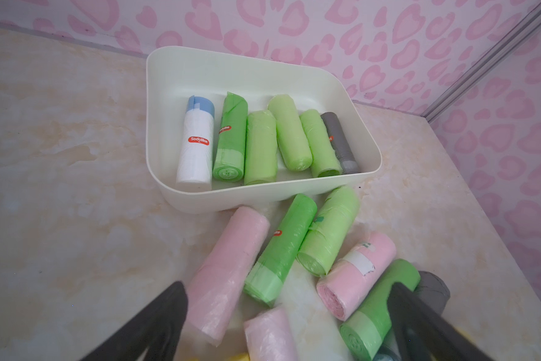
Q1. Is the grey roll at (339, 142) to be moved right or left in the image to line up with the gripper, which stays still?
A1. Left

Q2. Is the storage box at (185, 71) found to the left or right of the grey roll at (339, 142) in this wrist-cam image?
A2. Left

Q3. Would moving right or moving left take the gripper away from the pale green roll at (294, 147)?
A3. Left

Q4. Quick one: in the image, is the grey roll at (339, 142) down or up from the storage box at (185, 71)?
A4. Down

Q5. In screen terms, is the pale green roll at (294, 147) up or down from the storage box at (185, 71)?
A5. Down

